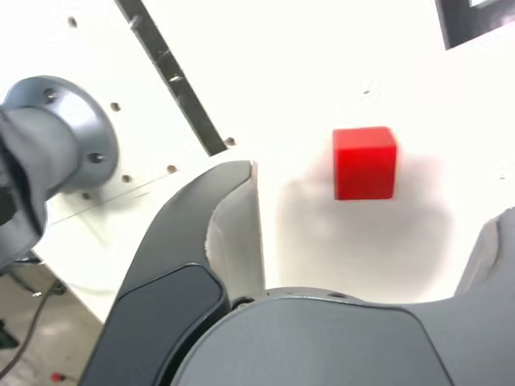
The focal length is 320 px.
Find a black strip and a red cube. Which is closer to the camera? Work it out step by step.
Black strip: at (140, 20), depth ≈ 22.7 cm
Red cube: at (365, 152), depth ≈ 20.1 cm
Depths: 20.1 < 22.7
Closer to the camera: red cube
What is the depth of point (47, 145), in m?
0.240
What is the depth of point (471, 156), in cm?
22.9
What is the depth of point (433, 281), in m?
0.292
